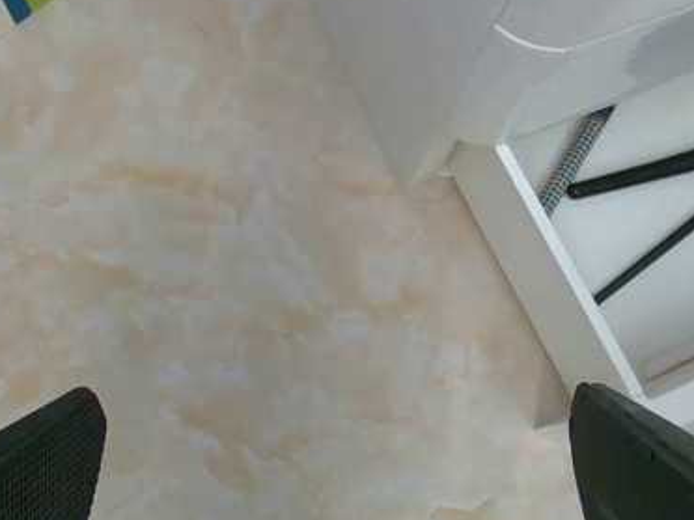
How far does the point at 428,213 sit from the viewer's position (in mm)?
395

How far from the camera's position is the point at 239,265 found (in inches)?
14.91

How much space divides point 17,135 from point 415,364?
0.218 meters

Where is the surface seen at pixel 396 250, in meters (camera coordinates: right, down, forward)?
(0.024, -0.004, 0.389)

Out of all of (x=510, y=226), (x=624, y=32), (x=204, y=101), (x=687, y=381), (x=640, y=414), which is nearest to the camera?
(x=640, y=414)

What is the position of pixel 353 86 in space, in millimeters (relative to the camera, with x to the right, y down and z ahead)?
(3, -85, 403)

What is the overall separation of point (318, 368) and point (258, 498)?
0.210 feet

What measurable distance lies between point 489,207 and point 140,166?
0.165 meters

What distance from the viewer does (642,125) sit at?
16.06 inches

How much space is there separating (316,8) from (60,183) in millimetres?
152

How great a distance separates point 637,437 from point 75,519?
0.297ft

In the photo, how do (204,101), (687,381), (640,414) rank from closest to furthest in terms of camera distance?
1. (640,414)
2. (687,381)
3. (204,101)

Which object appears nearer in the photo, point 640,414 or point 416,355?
point 640,414

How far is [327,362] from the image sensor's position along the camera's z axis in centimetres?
37.1

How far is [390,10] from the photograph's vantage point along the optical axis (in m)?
0.317

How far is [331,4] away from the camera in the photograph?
384 mm

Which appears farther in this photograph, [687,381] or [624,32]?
[687,381]

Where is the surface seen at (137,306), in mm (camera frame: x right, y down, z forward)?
(-97, 22, 369)

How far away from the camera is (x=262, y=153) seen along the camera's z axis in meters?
0.395

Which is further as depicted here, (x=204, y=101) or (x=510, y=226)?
(x=204, y=101)

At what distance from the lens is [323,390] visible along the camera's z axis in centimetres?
36.7

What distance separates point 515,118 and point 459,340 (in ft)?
0.391

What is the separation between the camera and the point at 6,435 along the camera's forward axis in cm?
11.6
